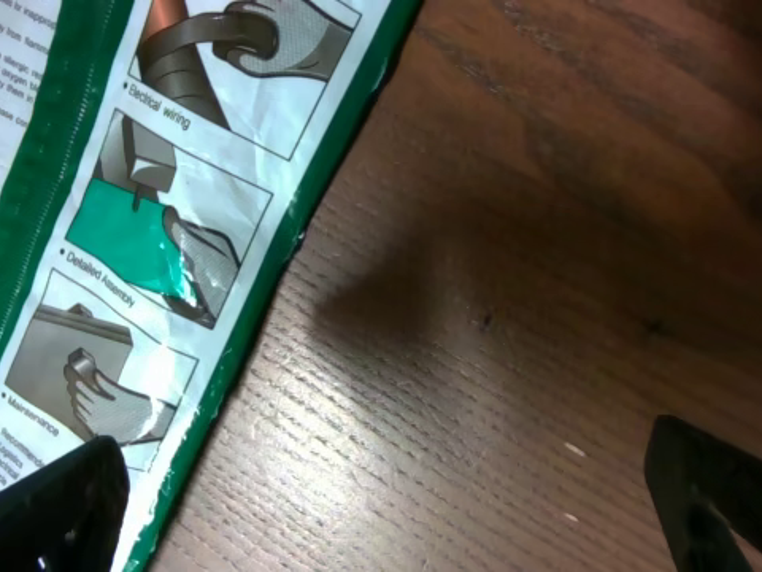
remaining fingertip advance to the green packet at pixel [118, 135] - 0.062m.
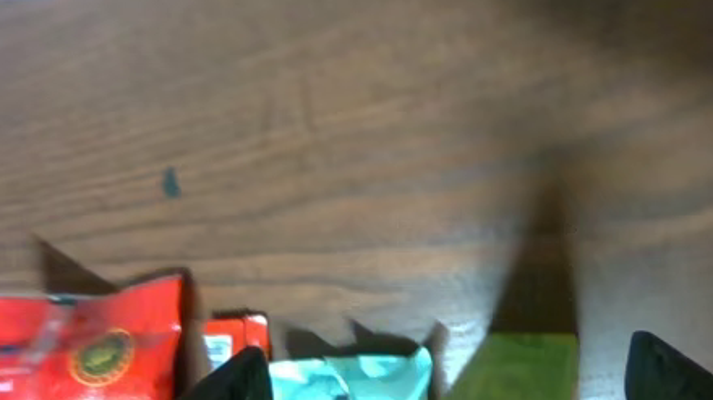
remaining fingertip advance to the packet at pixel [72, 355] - 0.122m.
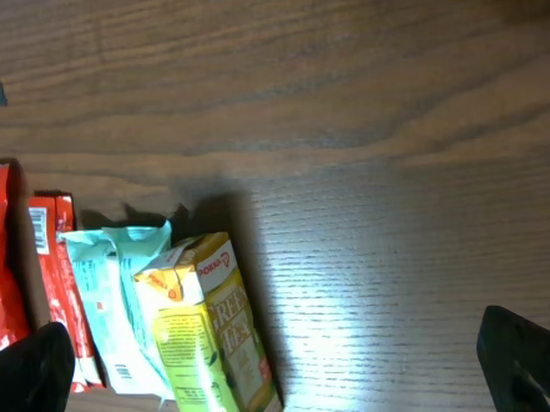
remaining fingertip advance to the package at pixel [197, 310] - 0.096m.
